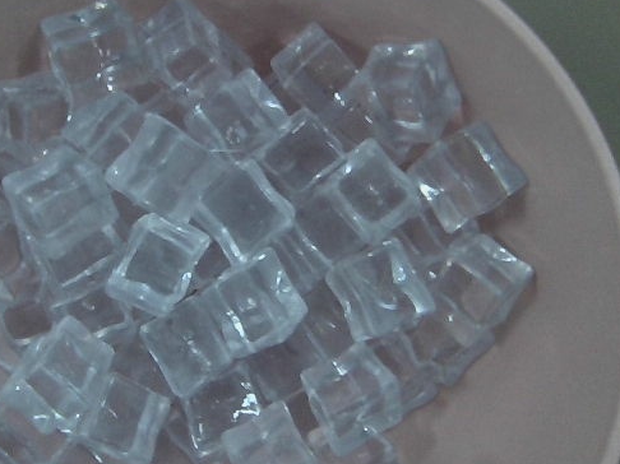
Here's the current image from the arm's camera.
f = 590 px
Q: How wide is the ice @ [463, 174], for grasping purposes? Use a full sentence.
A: From the image, the width of the ice @ [463, 174] is estimated at 1.0 in.
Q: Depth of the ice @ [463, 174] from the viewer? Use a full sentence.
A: The ice @ [463, 174] is at a depth of 6.8 in.
